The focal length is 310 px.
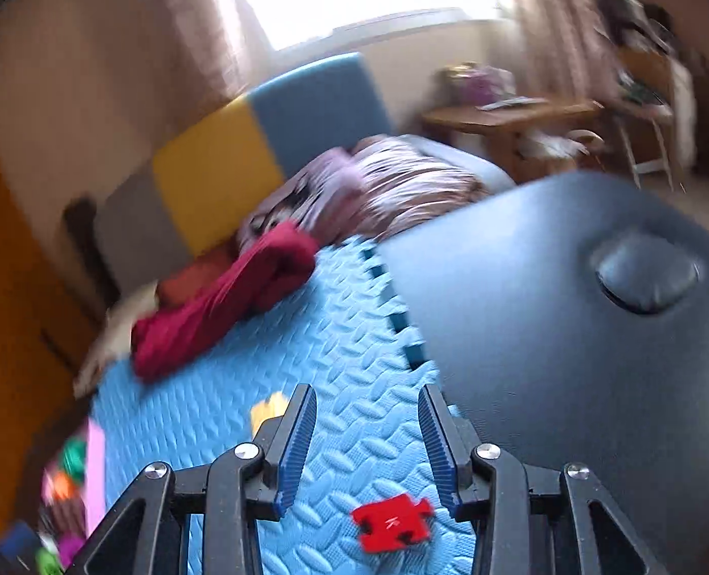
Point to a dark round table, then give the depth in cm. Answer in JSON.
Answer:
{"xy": [551, 336], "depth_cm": 22.7}

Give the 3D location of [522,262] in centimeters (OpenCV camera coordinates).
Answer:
(18.2, -2.9, 30.4)

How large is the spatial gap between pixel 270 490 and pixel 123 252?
3.844ft

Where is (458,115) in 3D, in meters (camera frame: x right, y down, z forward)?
(0.340, -0.586, 0.894)

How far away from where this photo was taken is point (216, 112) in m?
0.811

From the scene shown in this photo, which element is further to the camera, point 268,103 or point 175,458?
point 268,103

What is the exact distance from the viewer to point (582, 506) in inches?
1.76

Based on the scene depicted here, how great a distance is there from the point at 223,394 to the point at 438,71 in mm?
1357

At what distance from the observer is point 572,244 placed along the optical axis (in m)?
0.305

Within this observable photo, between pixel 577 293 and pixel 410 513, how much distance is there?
253 mm

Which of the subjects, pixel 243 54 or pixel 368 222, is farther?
pixel 243 54

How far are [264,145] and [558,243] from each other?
0.821m

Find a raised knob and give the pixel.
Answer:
(645, 274)

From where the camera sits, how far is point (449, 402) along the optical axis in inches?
8.08

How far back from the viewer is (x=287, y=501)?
6.7 centimetres

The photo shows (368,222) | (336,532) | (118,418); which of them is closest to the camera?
(336,532)

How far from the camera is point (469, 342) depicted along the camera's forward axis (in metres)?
0.245

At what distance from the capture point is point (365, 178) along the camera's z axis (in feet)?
1.952

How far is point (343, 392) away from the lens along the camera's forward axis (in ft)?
0.805
